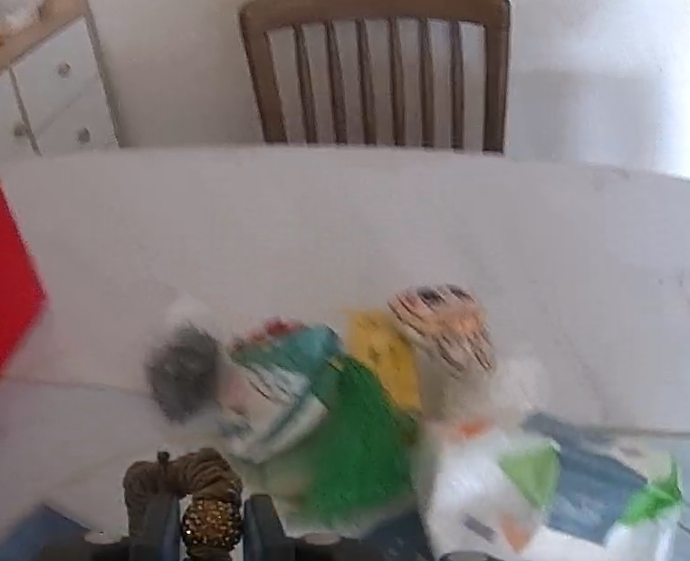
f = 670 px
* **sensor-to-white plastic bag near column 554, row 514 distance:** 10.0 inches.
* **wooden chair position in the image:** column 373, row 59
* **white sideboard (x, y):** column 47, row 86
